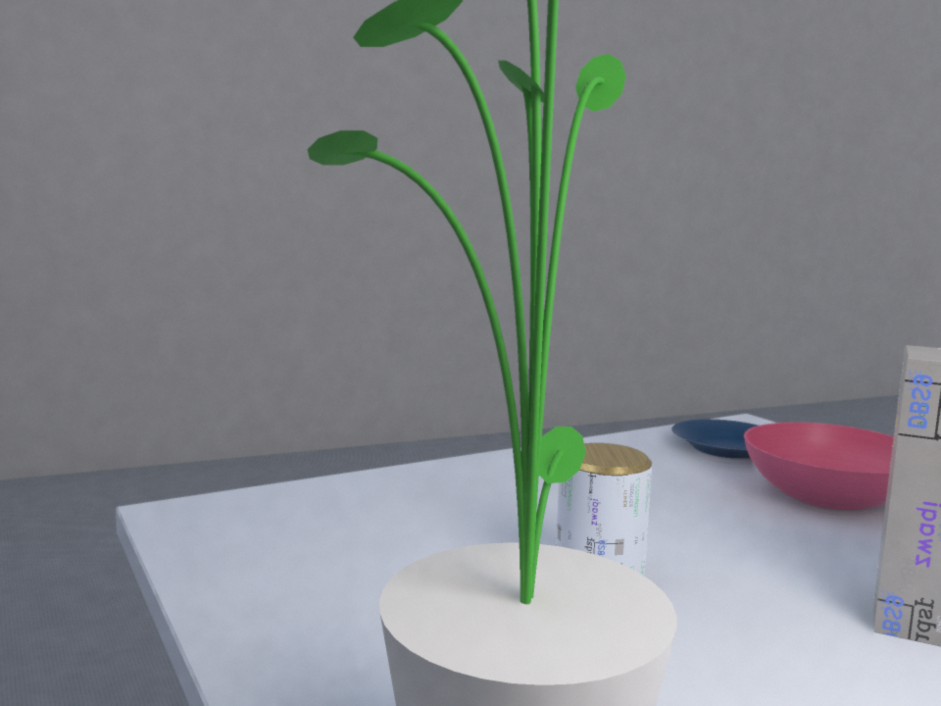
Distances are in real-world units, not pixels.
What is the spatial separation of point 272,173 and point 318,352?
766 millimetres

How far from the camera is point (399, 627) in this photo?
1.249ft

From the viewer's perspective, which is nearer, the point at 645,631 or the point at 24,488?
the point at 645,631

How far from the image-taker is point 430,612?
1.295 feet

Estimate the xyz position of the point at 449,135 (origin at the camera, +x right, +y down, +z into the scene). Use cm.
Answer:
(-9.1, -94.2, 371.7)

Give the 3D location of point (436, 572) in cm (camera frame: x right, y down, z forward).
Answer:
(-1.7, 11.2, 43.6)

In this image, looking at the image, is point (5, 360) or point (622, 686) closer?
point (622, 686)

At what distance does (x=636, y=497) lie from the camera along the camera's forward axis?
0.669 meters

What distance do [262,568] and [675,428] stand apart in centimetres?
60.6

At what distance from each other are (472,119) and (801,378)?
241.4 centimetres

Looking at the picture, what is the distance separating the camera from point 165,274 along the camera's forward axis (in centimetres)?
335.8

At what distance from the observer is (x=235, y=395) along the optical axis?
3.554 meters

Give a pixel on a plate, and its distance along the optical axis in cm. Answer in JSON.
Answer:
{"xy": [716, 436], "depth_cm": 114.3}

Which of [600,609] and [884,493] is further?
[884,493]

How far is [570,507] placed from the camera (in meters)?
0.679

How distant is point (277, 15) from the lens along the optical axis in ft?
10.993

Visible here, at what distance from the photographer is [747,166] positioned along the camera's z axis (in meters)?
4.377

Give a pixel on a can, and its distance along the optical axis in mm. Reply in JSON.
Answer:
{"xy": [607, 505], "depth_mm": 664}

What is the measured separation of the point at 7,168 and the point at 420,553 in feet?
9.691
